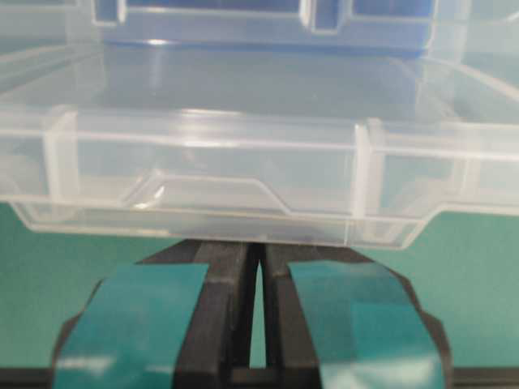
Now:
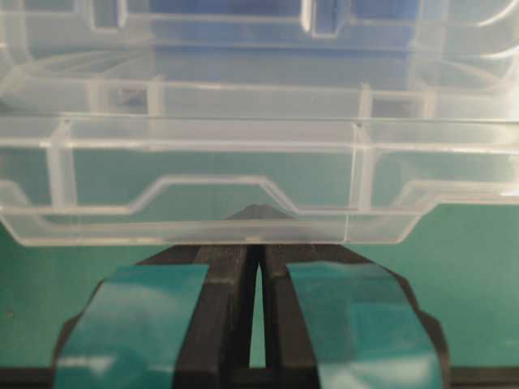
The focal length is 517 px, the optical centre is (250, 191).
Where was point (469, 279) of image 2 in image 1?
[493, 317]
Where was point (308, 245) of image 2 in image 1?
moved
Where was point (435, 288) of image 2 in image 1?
[454, 327]
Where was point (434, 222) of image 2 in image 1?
[453, 252]
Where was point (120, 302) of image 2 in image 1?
moved
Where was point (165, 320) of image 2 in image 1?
moved
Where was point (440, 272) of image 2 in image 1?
[460, 310]
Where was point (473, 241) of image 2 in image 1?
[500, 273]
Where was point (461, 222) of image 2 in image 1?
[486, 252]
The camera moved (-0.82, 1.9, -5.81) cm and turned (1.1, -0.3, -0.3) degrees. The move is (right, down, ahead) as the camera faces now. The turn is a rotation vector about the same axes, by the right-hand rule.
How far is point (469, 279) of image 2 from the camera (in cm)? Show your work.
In image 1: (493, 317)
Lens distortion: small
Corrected for the turn = (493, 317) rotated by (-1.1, 0.3, 0.3) degrees = (497, 329)
Disparity in y = 329 − 279 = 50 px
Pixels from centre = 329 − 191 = 138 px
Depth = (focal length × move down − pixels from centre × move ahead) ÷ disparity = (517 × 1.9 − 138 × (-5.81)) ÷ 50 = (982.3 − (-801.78)) ÷ 50 = 1784.08 ÷ 50 = 35.7 cm
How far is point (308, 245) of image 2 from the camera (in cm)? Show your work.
In image 1: it moved, so can't triangulate
Estimated depth ≈ 10.9 cm
